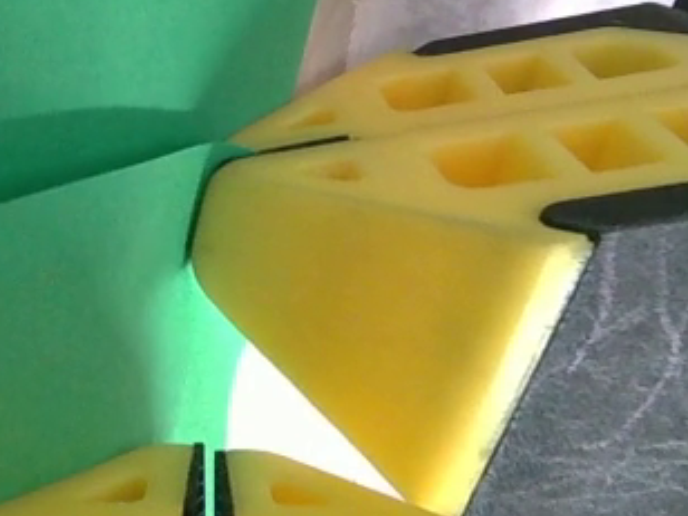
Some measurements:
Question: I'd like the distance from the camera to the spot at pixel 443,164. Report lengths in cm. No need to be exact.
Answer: 10cm from the camera.

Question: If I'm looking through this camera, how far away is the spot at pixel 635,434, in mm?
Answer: 92mm or so.

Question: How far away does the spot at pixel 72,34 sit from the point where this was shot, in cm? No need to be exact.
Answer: Its depth is about 7cm.

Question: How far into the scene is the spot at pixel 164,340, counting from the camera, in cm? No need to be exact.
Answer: It's roughly 11cm from the lens.

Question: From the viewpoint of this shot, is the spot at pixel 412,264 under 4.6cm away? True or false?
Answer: false

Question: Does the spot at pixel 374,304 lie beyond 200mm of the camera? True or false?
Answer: false

